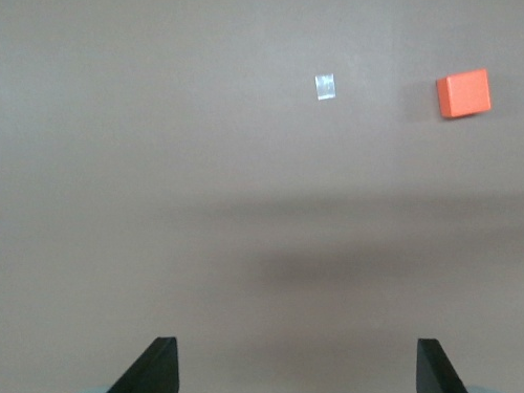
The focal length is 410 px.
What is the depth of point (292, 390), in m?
0.632
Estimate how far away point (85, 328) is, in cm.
61.9
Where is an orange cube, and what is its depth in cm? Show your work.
Pixel: (463, 94)
Endpoints: (439, 99), (488, 89)
Size in the image = sqrt((488 - 439)^2 + (99 - 89)^2) = 50 px
True size ≈ 6.0 cm
Distance = focal length * true size / size in the image = 410 * 6.0 / 50 = 49.2 cm
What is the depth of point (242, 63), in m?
0.537
